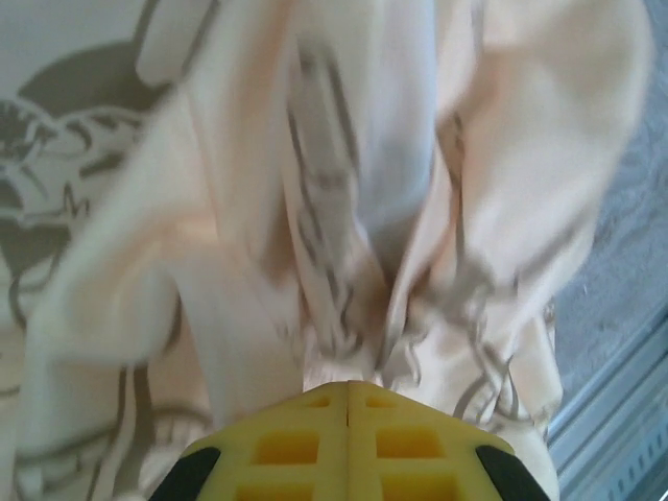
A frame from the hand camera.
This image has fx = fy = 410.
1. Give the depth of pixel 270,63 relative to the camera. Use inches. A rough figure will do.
4 in, roughly.
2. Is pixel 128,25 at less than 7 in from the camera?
Yes.
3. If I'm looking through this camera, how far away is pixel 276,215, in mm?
100 mm from the camera.
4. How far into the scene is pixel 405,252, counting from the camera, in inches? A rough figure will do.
Its depth is about 4 in.
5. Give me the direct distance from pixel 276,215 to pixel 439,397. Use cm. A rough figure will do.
The distance is about 9 cm.
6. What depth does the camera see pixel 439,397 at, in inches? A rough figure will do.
The depth is 6 in.
